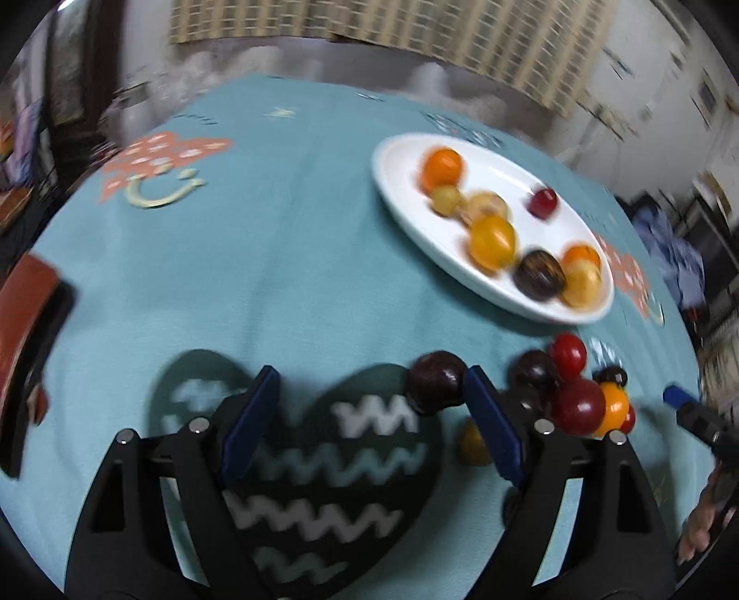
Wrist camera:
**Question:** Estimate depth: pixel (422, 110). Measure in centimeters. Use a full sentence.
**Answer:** The range from the camera to pixel (422, 110) is 42.5 cm.

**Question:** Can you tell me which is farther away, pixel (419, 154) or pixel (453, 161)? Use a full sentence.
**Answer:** Comparing pixel (419, 154) with pixel (453, 161), the object at greater depth is pixel (419, 154).

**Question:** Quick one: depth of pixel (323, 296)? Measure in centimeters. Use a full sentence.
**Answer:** The camera sees pixel (323, 296) at a depth of 15.9 cm.

